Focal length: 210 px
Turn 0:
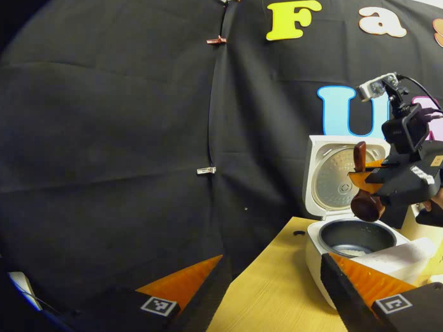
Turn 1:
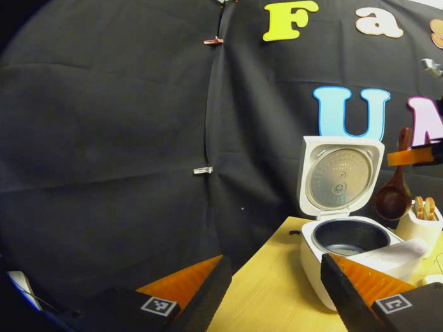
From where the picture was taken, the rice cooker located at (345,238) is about 49.3 cm away.
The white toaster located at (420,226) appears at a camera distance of 35.2 cm.
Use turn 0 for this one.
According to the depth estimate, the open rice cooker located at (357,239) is 46.6 cm from the camera.
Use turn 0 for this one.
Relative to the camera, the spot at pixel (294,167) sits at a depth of 85.5 cm.
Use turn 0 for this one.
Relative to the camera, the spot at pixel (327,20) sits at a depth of 62.2 cm.
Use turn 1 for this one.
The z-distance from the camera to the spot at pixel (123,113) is 63.6 cm.
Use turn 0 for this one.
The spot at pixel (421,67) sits 44.1 cm from the camera.
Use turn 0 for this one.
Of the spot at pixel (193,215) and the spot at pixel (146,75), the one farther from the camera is the spot at pixel (193,215).
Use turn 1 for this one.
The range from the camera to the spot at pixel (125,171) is 67.5 cm.
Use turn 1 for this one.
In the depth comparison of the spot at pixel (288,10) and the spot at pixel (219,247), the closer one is the spot at pixel (288,10).
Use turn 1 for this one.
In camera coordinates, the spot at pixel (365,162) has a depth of 44.5 cm.
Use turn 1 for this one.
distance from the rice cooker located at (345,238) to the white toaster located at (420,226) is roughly 24.6 cm
